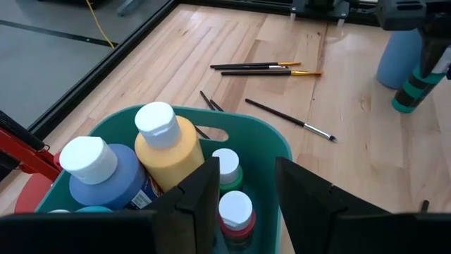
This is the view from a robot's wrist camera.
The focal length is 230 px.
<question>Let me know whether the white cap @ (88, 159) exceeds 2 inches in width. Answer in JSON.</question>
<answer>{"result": false}</answer>
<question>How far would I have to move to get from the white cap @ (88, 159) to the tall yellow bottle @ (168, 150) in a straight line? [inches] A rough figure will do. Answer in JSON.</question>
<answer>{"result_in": 2}</answer>
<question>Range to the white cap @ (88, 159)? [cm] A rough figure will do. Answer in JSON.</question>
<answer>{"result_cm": 14}</answer>
